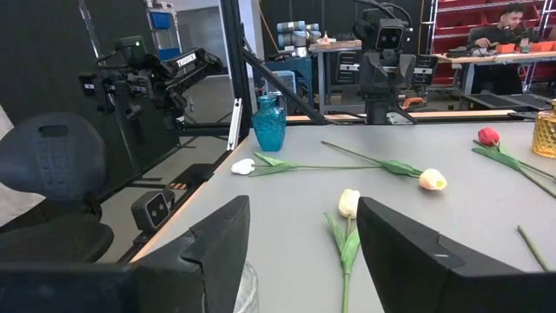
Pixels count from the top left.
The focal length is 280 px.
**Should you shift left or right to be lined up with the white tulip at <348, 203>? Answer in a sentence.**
To grasp the white tulip at <348, 203>, the jaws have to slide right.

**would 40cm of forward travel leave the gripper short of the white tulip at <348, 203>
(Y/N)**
N

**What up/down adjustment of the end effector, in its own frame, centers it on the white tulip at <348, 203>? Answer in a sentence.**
For the arm to point straight at the white tulip at <348, 203>, its up/down shift in the gripper's frame is 14.7cm down.

